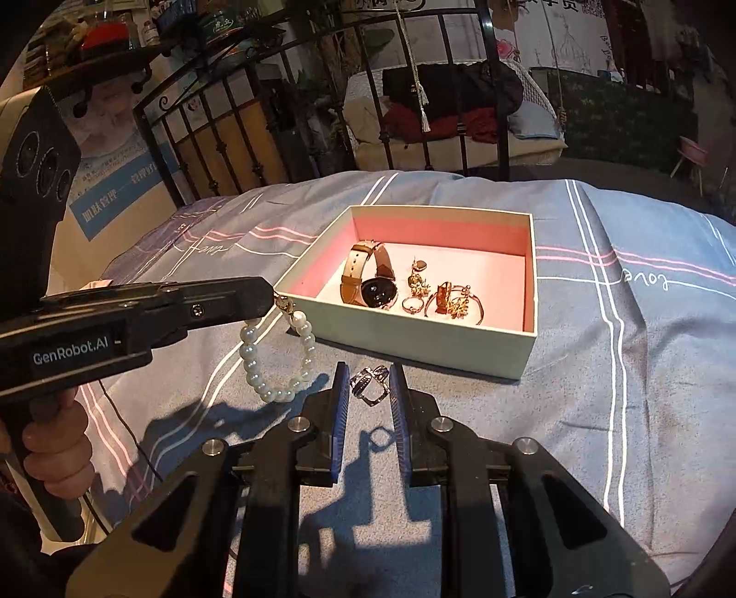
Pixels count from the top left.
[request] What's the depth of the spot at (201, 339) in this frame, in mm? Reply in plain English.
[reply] From the viewpoint of this photo, the spot at (201, 339) is 258 mm away.
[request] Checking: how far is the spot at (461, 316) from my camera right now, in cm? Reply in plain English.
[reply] The camera sees the spot at (461, 316) at a depth of 22.3 cm.
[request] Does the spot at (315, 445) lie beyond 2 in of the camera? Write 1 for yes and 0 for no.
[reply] 1
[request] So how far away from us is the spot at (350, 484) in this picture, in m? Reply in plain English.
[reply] The spot at (350, 484) appears at a camera distance of 0.139 m.
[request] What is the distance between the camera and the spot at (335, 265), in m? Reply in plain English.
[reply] The estimated depth of the spot at (335, 265) from the camera is 0.303 m.
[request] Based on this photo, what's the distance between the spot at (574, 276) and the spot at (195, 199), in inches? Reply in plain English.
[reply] Taking depth into account, the spot at (574, 276) and the spot at (195, 199) are 49.9 in apart.
